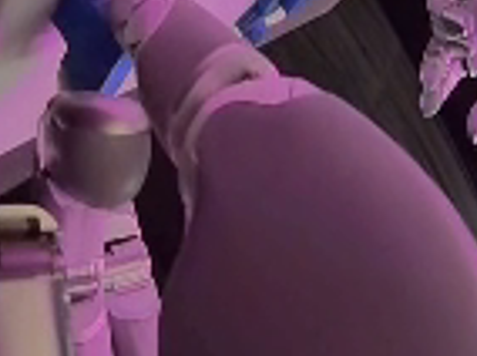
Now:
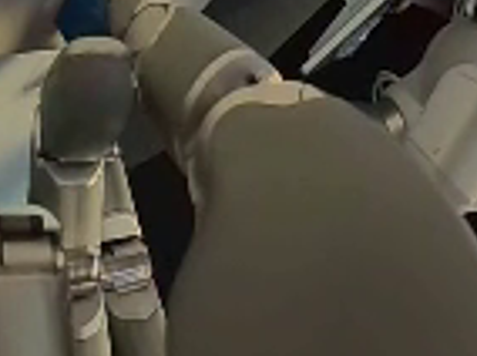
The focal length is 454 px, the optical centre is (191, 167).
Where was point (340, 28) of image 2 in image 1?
out of view
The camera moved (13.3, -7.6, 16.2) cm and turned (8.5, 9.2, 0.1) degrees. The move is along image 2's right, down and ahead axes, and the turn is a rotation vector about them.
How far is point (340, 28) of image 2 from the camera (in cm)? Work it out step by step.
Same point in image 1: out of view, so can't triangulate
Depth: about 154.3 cm
